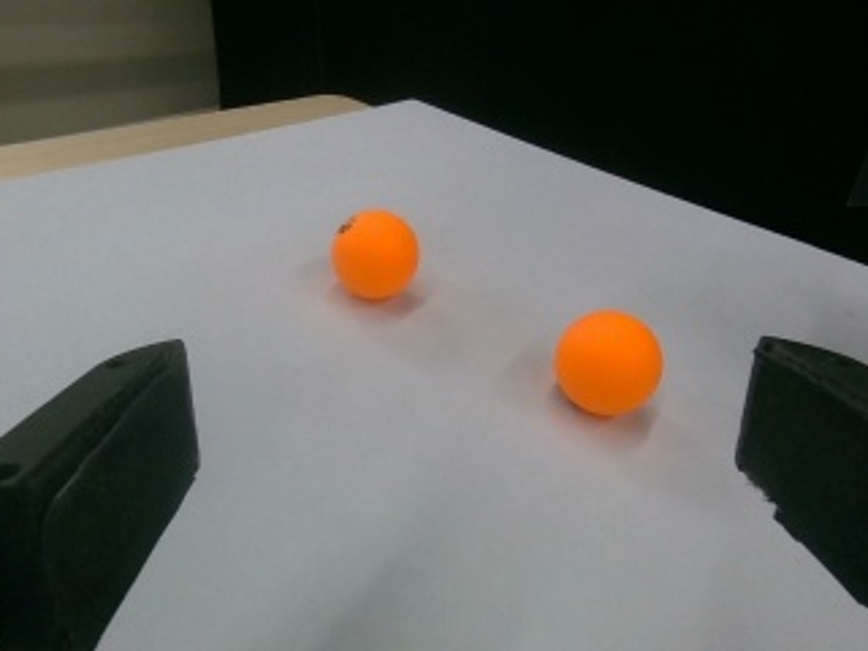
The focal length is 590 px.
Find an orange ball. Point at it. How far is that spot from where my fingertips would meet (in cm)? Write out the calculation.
Where the fingertips would meet: at (457, 364), depth ≈ 11.4 cm
Orange ball: at (608, 356), depth ≈ 21.2 cm
Ahead = object depth − fingertip depth = 21.2 − 11.4 = 9.8 cm
Right of the fingertips ≈ 6.3 cm
Down from the fingertips ≈ 0.4 cm
Distance = √(ahead² + right² + down²) = √(9.8² + 6.3² + 0.4²) = 11.7 cm
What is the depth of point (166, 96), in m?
1.540
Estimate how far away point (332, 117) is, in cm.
47.8
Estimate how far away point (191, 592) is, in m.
0.154
